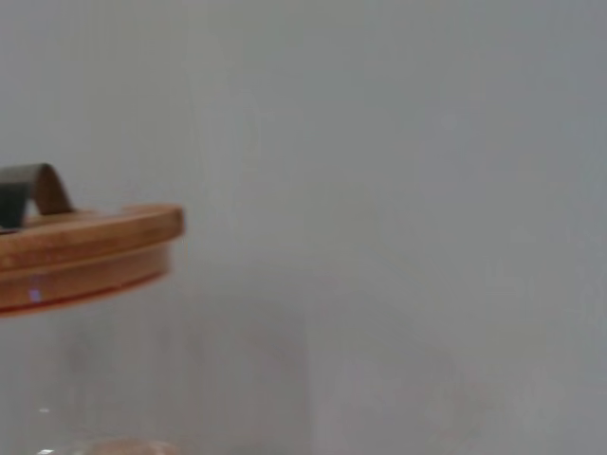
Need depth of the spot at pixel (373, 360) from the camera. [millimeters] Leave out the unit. 392
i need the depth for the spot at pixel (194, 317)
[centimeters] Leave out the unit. 43.7
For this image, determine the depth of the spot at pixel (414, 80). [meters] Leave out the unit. 0.358
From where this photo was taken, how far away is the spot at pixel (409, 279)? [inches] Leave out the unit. 14.8
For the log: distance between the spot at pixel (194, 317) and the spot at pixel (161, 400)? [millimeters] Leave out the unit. 77
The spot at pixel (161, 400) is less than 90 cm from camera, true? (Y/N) Y.
